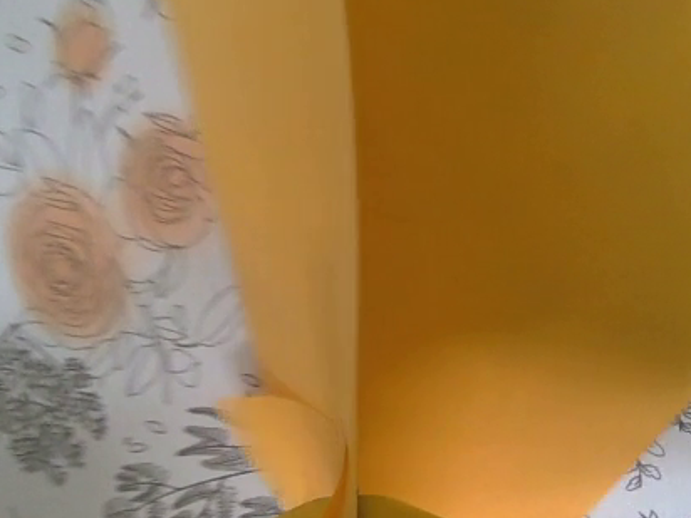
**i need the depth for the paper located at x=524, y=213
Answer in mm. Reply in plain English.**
The paper located at x=524, y=213 sits 106 mm from the camera.

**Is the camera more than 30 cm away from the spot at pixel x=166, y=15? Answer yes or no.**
no

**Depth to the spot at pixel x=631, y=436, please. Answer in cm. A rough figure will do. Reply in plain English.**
The range from the camera to the spot at pixel x=631, y=436 is 11 cm.

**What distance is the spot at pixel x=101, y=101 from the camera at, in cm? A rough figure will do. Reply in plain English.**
Relative to the camera, the spot at pixel x=101, y=101 sits at a depth of 15 cm.

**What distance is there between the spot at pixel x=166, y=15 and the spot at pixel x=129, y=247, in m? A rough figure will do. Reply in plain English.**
Taking depth into account, the spot at pixel x=166, y=15 and the spot at pixel x=129, y=247 are 0.05 m apart.

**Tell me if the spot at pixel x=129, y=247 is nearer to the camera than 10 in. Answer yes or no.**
yes

